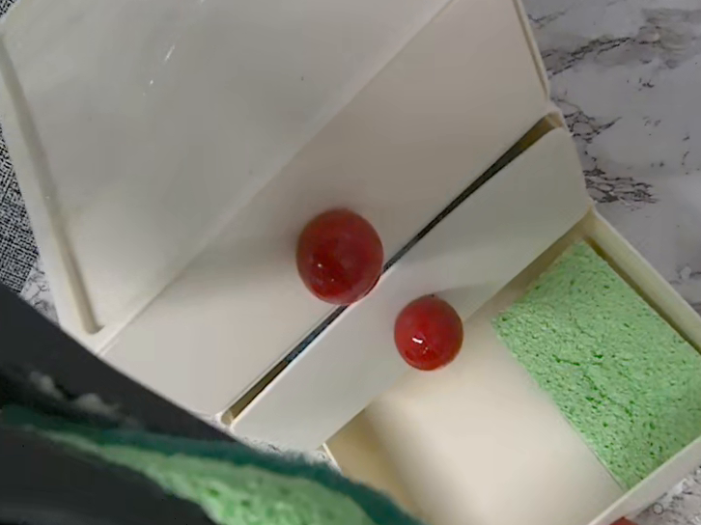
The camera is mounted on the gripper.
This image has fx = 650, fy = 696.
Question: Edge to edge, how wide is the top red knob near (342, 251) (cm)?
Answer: Approximately 3.0 cm

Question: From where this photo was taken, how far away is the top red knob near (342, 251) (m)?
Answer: Approximately 0.220 m

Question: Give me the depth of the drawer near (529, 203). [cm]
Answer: Approximately 27.5 cm

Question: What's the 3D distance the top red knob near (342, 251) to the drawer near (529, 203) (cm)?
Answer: Approximately 9.8 cm

